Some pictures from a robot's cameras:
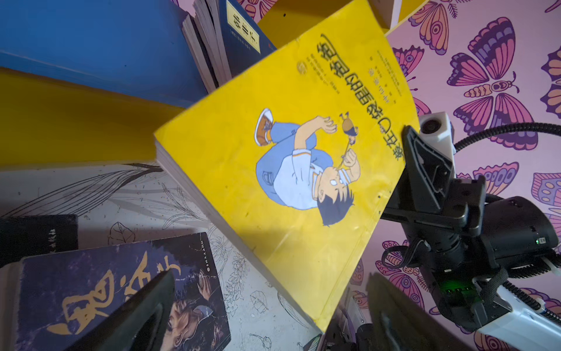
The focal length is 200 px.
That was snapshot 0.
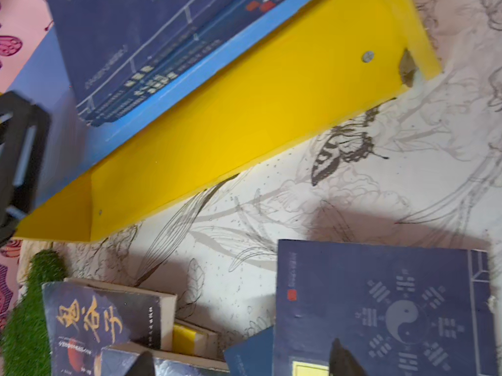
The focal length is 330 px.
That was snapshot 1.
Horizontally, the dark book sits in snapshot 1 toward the right.
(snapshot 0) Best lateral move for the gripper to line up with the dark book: left.
